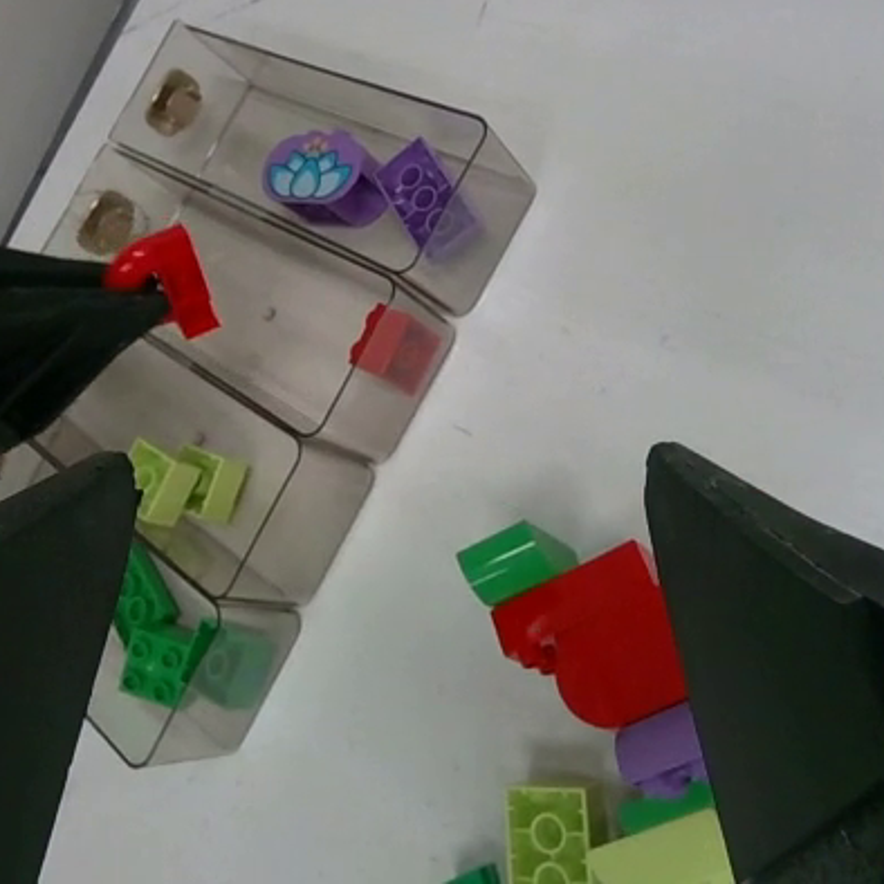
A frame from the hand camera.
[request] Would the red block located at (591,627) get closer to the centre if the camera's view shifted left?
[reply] no
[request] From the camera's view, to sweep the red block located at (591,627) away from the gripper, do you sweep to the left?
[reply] no
